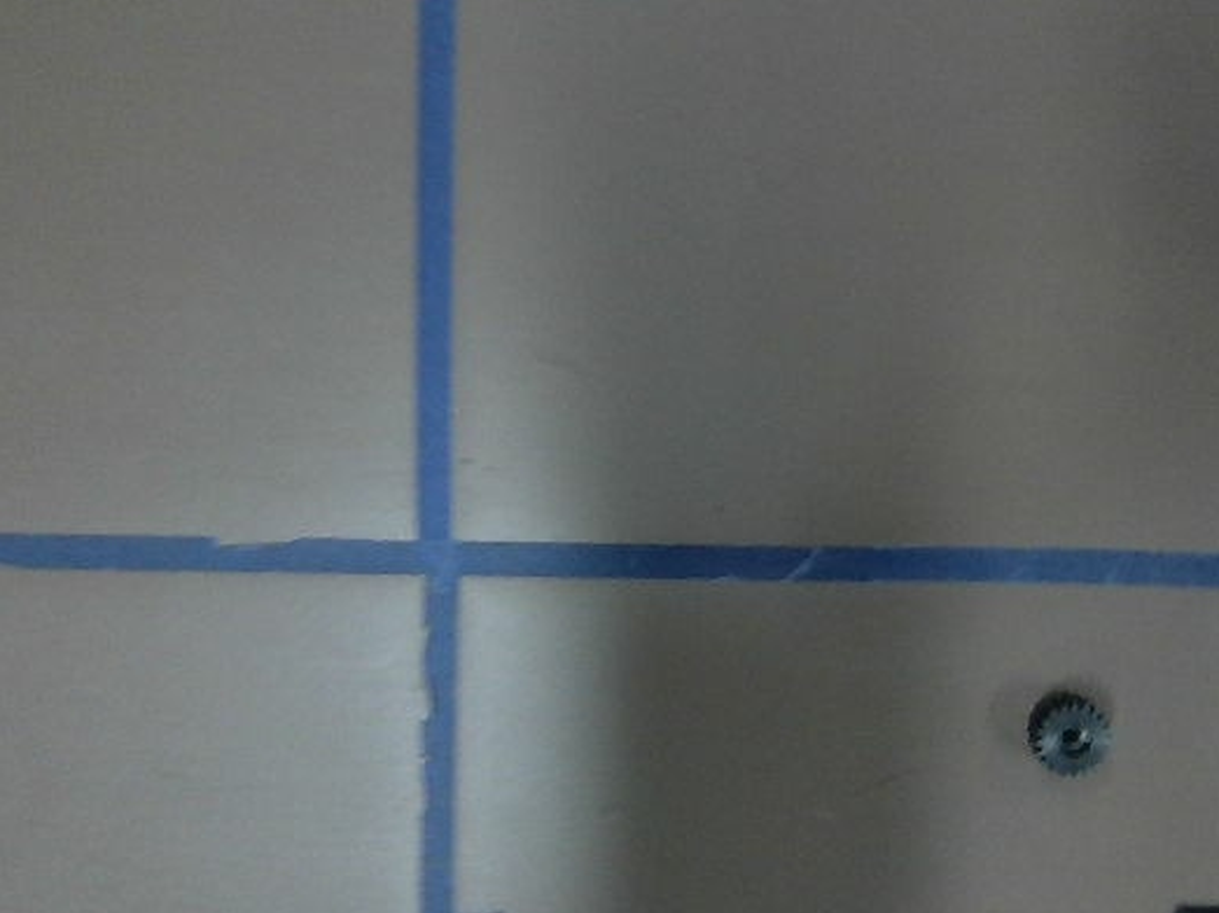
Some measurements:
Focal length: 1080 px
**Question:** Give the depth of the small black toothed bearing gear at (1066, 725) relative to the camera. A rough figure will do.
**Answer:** It's 31 centimeters away.

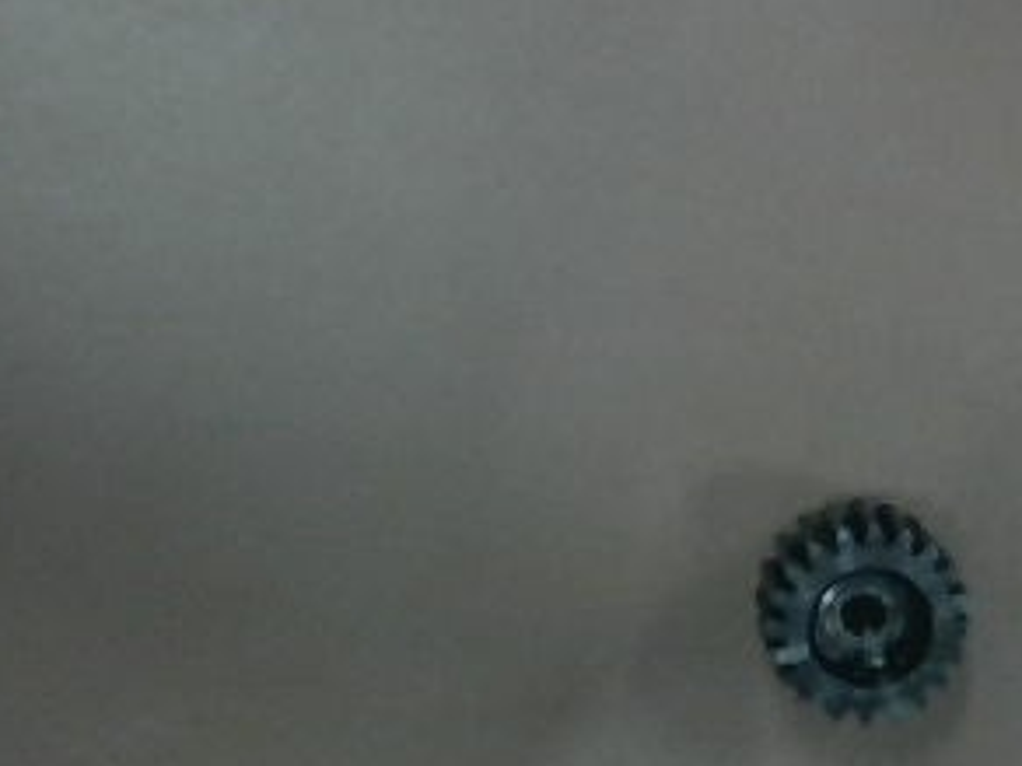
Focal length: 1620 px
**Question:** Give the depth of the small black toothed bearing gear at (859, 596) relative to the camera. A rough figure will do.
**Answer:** It's 17 centimeters away.

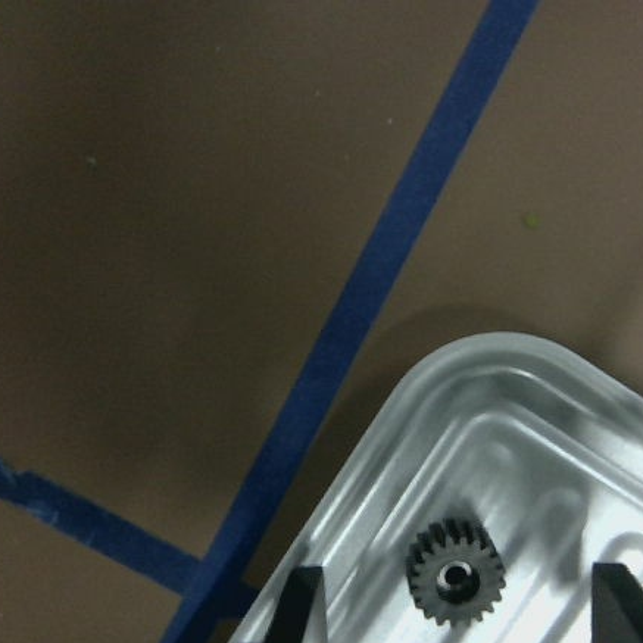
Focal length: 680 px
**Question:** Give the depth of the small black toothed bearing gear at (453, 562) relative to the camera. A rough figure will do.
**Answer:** It's 16 centimeters away.

